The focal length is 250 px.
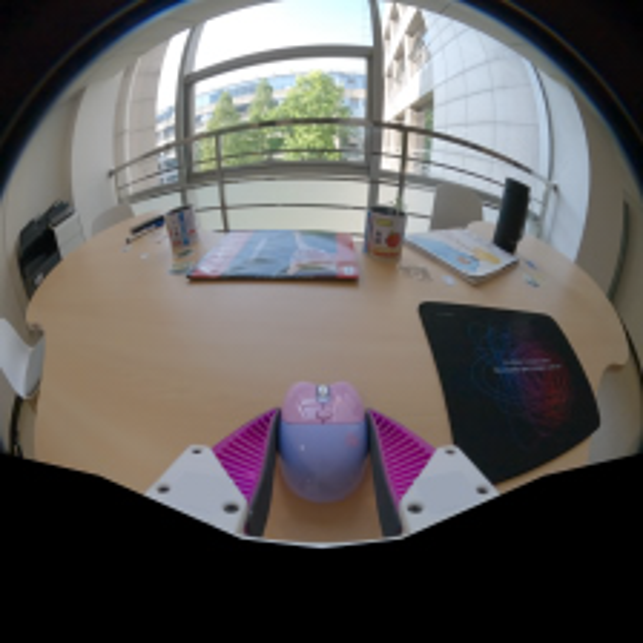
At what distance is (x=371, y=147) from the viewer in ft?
4.495

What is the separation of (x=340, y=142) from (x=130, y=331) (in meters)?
1.729

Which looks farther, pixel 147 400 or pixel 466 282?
pixel 466 282

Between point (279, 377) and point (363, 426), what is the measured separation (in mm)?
115

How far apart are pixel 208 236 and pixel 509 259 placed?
73.0 centimetres

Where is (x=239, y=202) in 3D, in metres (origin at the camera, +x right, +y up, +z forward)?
(-0.633, 0.911, 1.711)

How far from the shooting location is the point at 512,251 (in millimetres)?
525

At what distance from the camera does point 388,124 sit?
1.211m

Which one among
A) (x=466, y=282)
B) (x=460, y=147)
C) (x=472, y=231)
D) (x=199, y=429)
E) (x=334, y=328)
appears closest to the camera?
(x=199, y=429)

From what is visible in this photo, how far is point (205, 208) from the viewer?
5.840ft

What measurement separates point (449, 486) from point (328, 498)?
0.082 metres

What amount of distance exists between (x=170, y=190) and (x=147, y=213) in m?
1.228

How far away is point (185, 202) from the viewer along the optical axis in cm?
175.4

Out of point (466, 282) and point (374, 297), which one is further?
point (466, 282)

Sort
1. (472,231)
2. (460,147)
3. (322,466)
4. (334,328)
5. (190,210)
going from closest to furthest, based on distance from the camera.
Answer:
(322,466) < (334,328) < (190,210) < (472,231) < (460,147)

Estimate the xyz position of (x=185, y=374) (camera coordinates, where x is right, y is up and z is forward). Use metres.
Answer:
(-0.142, -0.056, 0.229)

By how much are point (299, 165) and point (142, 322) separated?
1685 mm

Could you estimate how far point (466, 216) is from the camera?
111.9 cm

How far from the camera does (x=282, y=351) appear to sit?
0.259 metres

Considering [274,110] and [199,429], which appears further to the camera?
[274,110]

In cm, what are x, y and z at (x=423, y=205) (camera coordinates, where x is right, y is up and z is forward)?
(72.9, 83.0, 156.6)

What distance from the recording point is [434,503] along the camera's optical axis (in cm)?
6.2

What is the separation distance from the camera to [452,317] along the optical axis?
11.96 inches
